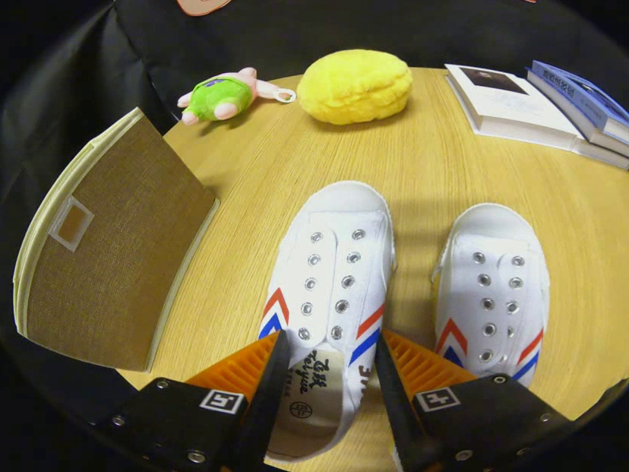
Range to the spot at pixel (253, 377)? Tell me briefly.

8.9 centimetres.

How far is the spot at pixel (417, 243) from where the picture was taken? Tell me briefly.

Looks like 20.3 centimetres.

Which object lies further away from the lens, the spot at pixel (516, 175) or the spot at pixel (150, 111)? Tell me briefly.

The farther one is the spot at pixel (150, 111).

